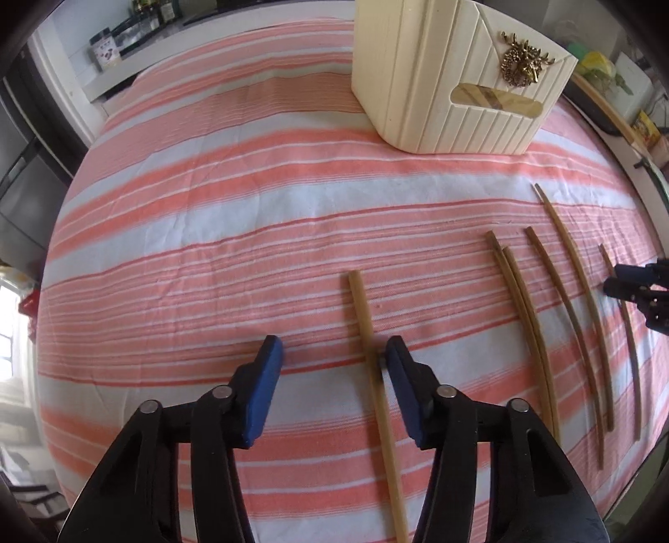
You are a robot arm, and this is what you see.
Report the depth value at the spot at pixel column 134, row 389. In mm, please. 108
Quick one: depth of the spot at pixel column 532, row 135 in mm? 149
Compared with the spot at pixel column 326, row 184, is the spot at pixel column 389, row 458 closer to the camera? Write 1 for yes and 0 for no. 1
